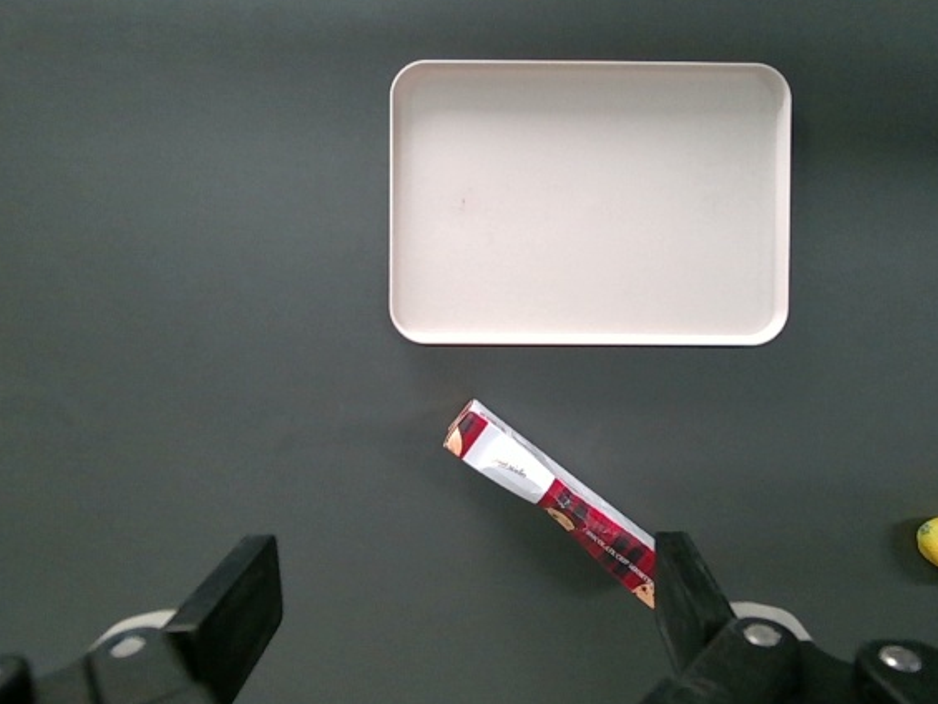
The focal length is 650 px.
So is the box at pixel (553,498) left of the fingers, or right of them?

right

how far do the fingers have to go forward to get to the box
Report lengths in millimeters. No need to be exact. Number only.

360

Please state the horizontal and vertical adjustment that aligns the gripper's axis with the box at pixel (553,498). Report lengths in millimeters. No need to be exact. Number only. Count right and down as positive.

[52, 153]

